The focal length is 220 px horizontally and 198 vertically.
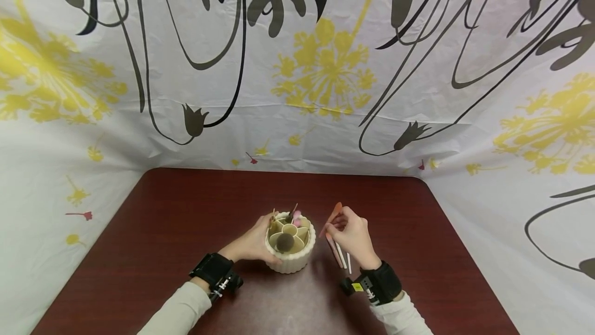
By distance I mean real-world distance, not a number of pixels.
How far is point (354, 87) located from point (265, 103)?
22.7cm

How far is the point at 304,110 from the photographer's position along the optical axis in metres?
0.59

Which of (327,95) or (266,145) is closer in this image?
(327,95)

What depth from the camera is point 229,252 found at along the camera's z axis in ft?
1.42

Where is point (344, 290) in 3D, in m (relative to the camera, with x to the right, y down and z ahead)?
(0.090, 0.249, 0.399)

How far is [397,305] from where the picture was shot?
0.35m

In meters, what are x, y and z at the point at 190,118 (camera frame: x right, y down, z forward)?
(-0.276, -0.143, 0.570)

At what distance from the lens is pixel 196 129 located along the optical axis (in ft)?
1.96

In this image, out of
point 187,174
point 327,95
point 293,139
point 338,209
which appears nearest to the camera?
point 338,209

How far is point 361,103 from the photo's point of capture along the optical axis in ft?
1.79

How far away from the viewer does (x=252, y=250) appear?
1.446 ft

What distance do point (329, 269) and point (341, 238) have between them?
198 millimetres

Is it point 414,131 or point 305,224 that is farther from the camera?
point 414,131

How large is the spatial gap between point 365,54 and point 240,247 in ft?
1.68

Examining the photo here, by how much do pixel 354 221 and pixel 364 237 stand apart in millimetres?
36

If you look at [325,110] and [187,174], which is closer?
[325,110]

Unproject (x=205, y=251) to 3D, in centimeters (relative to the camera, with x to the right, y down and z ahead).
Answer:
(-23.6, 24.5, 57.0)

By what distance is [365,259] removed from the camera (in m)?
0.37

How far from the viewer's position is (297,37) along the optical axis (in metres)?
0.46

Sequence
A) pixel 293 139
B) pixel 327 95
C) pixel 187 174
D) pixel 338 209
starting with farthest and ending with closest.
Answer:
pixel 187 174 → pixel 293 139 → pixel 327 95 → pixel 338 209

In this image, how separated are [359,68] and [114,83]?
0.54 m

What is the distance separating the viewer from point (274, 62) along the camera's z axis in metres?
0.49

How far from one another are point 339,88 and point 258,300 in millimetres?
573
